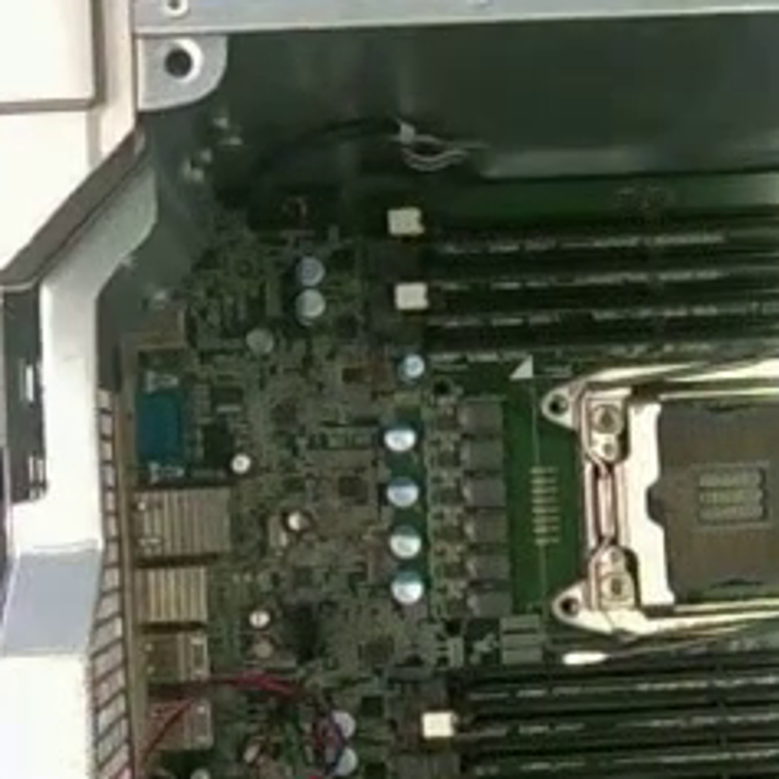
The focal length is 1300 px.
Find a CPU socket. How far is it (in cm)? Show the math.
Pixel: (724, 474)
Endpoints: (719, 367), (736, 623)
Size in pixels = √((736 - 719)² + (623 - 367)²) = 257 px
Actual size ≈ 7.1 cm
Depth = focal length × actual size / size in pixels = 1300 × 7.1 / 257 = 35.9 cm
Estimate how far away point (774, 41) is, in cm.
23.5
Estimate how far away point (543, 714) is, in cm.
35.8
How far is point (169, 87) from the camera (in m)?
0.21
